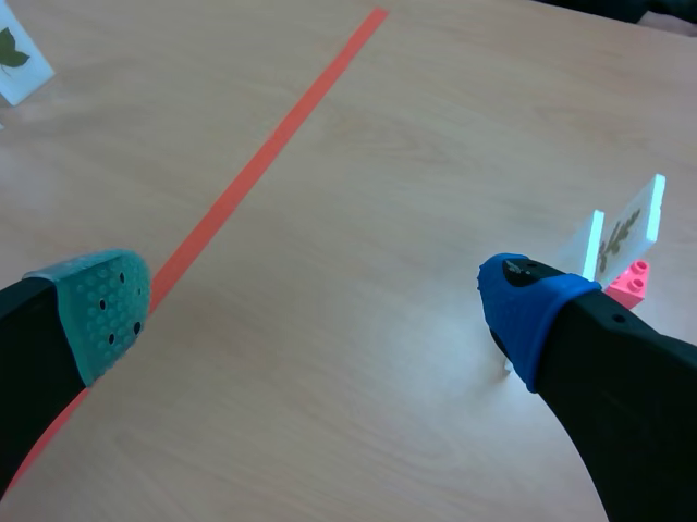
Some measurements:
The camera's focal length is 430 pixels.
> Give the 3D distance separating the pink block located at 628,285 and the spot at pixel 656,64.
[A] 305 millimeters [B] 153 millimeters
[A] 305 millimeters
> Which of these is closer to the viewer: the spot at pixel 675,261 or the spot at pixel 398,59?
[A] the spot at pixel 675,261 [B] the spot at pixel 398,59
[A] the spot at pixel 675,261
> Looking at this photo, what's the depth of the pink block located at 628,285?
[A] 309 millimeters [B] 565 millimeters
[A] 309 millimeters
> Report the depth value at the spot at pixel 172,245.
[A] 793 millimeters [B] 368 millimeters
[B] 368 millimeters
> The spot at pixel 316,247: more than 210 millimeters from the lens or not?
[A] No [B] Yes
[B] Yes
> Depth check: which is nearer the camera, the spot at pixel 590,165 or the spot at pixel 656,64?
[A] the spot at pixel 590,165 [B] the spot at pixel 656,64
[A] the spot at pixel 590,165
